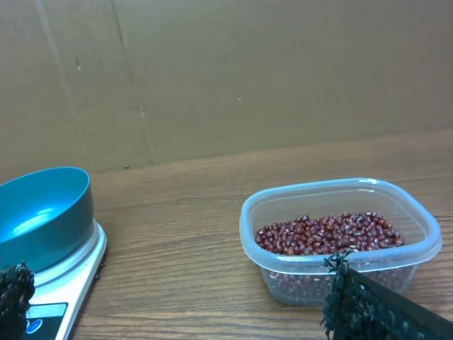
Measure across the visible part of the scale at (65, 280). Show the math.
Physical size ≈ 5.9 cm
Edge pixels: (40, 272), (87, 293)
Size in pixels = √((87 − 40)² + (293 − 272)²) = 51 px
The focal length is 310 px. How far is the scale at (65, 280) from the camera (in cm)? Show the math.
Depth = focal length × physical size / size in pixels = 310 × 5.9 / 51 = 35.9 cm
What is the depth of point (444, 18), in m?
0.48
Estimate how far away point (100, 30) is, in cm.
54.9
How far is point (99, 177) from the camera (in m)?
0.65
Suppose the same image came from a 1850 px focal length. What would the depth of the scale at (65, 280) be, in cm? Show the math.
Depth = focal length × physical size / size in pixels = 1850 × 5.9 / 51 = 214.0 cm
